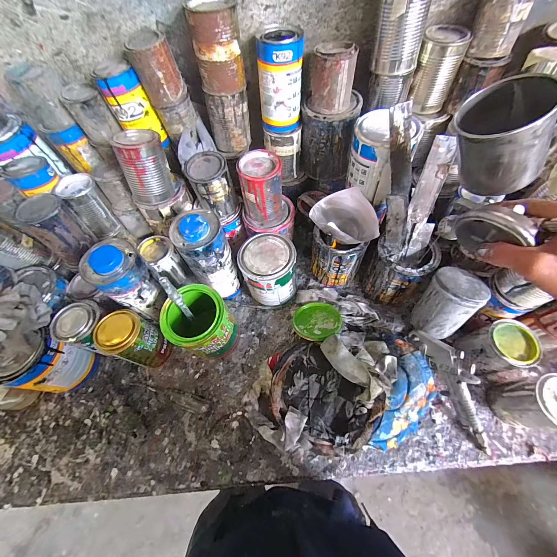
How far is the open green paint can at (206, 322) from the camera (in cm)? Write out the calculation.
Edges: (159, 325), (237, 325)
Physical size ≈ 14.3 cm
Apparent size = 237 - 159 = 78 px
Focal length ≈ 260 px
Depth = focal length × physical size / apparent size = 260 × 14.3 / 78 = 47.7 cm
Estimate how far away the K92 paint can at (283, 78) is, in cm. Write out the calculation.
Edges: (279, 26), (279, 132)
Physical size ≈ 18.0 cm
Apparent size = 132 - 26 = 106 px
Depth = focal length × physical size / apparent size = 260 × 18.0 / 106 = 44.2 cm
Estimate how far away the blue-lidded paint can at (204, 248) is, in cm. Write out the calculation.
Edges: (183, 213), (236, 294)
Physical size ≈ 18.5 cm
Apparent size = √((236 - 183)² + (294 - 213)²) = 97 px
Depth = focal length × physical size / apparent size = 260 × 18.5 / 97 = 49.6 cm
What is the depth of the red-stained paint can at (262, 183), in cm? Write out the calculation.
Edges: (258, 149), (260, 225)
Physical size ≈ 13.9 cm
Apparent size = √((260 - 258)² + (225 - 149)²) = 76 px
Depth = focal length × physical size / apparent size = 260 × 13.9 / 76 = 47.6 cm
